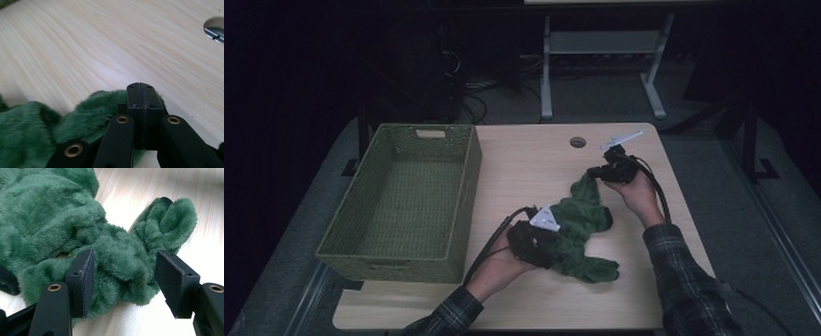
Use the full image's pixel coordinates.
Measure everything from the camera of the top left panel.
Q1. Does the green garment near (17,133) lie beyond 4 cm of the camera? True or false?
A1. true

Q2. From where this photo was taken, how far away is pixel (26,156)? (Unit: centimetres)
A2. 9.9 cm

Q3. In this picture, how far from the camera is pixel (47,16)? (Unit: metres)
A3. 0.248 m

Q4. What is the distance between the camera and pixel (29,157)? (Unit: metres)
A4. 0.098 m

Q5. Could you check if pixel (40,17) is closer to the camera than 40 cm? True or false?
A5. true

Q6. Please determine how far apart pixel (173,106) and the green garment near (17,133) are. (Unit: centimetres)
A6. 13.5 cm

